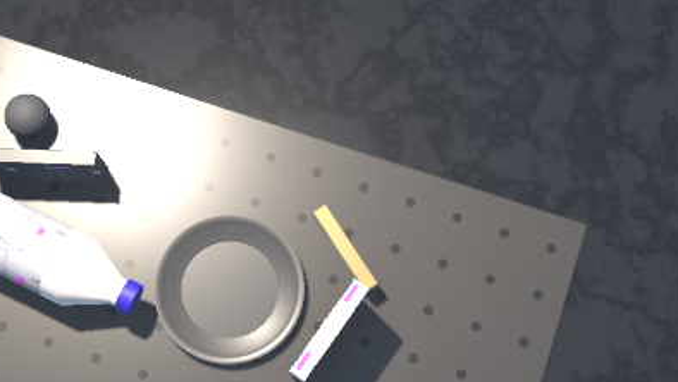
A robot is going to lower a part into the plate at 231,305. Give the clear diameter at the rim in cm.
roughly 13 cm
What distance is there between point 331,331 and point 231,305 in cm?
roughly 12 cm
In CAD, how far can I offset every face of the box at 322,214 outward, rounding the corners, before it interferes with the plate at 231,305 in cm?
roughly 3 cm
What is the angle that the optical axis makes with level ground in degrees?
roughly 77 deg
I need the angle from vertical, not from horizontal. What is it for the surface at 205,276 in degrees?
roughly 90 deg
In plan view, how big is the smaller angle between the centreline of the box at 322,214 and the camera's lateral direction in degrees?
roughly 57 deg
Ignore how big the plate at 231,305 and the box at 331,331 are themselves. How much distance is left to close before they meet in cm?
roughly 2 cm
